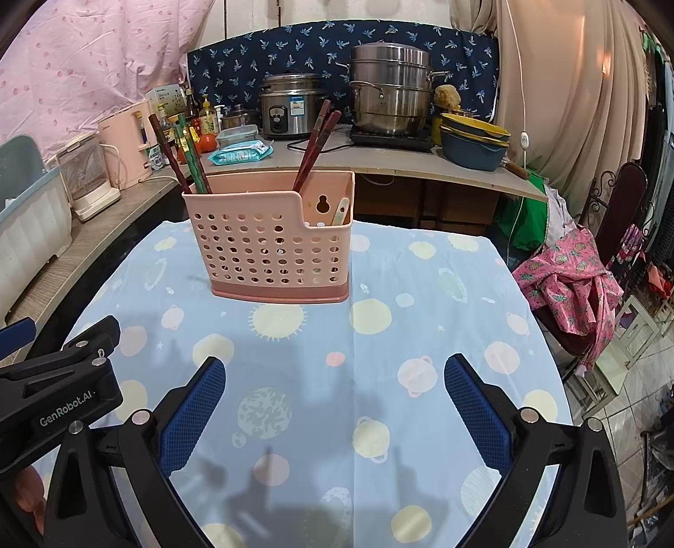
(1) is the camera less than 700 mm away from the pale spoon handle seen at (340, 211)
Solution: Yes
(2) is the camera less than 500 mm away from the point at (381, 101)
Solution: No
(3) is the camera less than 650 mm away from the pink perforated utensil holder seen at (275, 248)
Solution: Yes
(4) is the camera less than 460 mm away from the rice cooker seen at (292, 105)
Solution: No
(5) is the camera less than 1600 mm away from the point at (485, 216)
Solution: Yes
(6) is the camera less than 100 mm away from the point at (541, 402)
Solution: No
